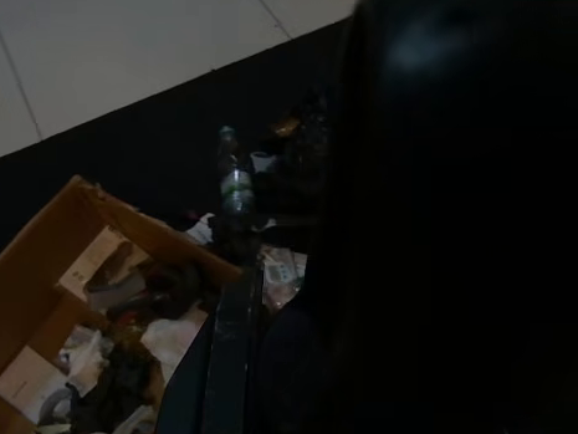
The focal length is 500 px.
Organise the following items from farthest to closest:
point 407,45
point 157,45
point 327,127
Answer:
point 157,45, point 327,127, point 407,45

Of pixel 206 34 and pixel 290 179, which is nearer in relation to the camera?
pixel 290 179

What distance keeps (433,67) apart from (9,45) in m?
0.99

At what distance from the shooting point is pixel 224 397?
7.5 centimetres

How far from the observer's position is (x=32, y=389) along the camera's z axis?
572mm

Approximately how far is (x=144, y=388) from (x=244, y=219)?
0.24 m

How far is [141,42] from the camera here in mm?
856

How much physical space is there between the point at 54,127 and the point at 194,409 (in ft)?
2.65

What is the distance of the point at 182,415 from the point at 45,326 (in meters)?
0.62

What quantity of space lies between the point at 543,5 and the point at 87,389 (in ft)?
2.00

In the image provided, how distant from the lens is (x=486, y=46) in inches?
2.39

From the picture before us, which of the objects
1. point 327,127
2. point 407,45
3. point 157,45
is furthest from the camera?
point 157,45

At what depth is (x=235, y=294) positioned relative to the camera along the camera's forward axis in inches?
3.82

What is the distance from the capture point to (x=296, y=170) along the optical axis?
2.131 ft

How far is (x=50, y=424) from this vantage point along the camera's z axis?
526mm

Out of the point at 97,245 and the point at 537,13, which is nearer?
the point at 537,13

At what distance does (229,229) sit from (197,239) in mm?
46

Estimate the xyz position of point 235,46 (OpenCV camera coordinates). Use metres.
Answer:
(-0.093, -0.293, 0.851)

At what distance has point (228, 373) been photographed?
7.6 centimetres

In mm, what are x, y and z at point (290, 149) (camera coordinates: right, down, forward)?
(1, -89, 664)

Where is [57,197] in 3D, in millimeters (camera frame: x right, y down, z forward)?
(-266, -23, 558)

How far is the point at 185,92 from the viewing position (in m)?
0.80

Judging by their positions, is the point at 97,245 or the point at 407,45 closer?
the point at 407,45
